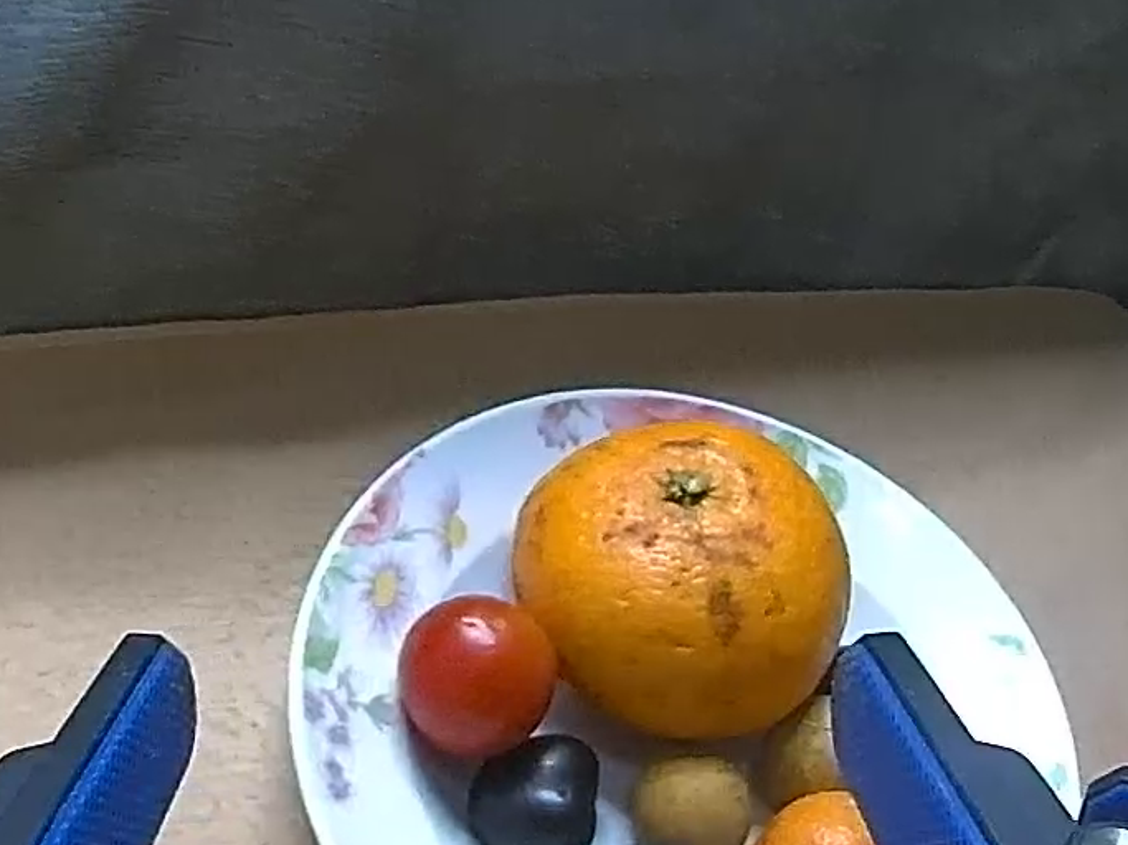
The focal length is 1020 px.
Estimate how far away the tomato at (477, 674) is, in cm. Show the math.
True span ~ 3.1 cm
Edge pixels: (401, 700), (553, 649)
Span in the image = sqrt((553 - 401)**2 + (700 - 649)**2) = 160 px
Depth = focal length * true span / span in the image = 1020 * 3.1 / 160 = 19.8 cm
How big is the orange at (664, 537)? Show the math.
True span ~ 6.8 cm
Edge pixels: (603, 439), (777, 718)
Span in the image = sqrt((777 - 603)**2 + (718 - 439)**2) = 329 px
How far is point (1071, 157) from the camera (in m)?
0.341
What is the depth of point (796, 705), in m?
0.200
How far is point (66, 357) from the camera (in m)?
0.239
